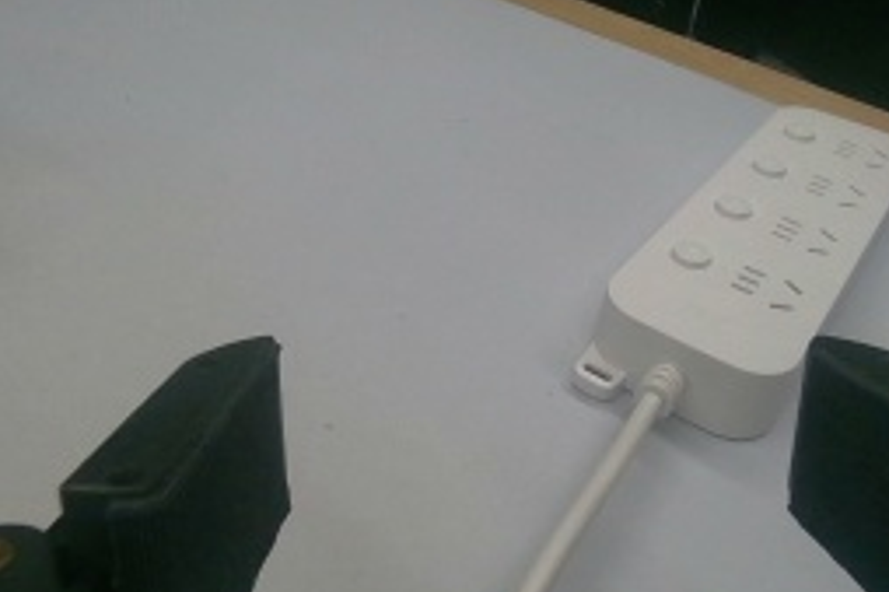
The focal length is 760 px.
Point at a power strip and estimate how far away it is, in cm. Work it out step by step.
Pixel: (726, 292)
Edges: (669, 225), (829, 312)
Size in the image = √((829 - 669)² + (312 - 225)²) = 182 px
Real size ≈ 6.4 cm
Distance from the camera = focal length × real size / size in the image = 760 × 6.4 / 182 = 26.7 cm
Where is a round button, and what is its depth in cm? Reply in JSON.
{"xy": [687, 253], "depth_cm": 27.1}
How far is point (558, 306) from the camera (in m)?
0.296
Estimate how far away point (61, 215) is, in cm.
32.0
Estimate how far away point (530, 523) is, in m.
0.222
